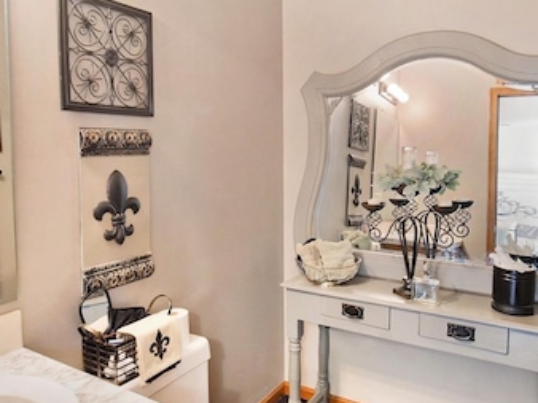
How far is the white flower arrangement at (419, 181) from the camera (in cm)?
204.7
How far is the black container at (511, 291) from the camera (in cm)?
179.5
